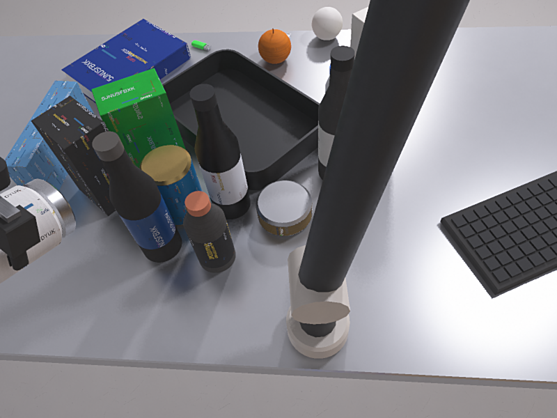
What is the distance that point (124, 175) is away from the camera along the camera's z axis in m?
0.548

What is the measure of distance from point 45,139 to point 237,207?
0.292 m

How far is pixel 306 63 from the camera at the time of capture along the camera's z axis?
924mm

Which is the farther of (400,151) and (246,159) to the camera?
(246,159)

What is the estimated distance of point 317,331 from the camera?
558 mm

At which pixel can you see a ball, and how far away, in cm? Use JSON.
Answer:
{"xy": [326, 23], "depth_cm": 91.2}

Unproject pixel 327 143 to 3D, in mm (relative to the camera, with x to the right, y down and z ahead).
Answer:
(71, -96, 675)

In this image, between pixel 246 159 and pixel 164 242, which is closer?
pixel 164 242

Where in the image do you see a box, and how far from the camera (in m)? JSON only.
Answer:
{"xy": [76, 148], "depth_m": 0.628}

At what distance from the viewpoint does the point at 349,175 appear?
1.049ft

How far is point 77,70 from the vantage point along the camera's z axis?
0.907 metres

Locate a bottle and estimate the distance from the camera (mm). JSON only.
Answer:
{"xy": [138, 200], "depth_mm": 573}

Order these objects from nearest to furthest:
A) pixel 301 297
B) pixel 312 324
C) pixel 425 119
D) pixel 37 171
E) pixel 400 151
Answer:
1. pixel 400 151
2. pixel 301 297
3. pixel 312 324
4. pixel 37 171
5. pixel 425 119

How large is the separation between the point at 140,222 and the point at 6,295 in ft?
0.839

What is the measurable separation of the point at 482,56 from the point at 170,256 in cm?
69.7

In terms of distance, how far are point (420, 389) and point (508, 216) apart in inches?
37.68

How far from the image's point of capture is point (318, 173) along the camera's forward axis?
0.765m

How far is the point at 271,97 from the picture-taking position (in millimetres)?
871

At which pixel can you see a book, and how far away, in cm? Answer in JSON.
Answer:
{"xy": [128, 57], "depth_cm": 91.8}

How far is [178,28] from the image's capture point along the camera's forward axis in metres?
2.618

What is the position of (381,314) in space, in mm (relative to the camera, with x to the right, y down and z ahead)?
(138, 141, 622)
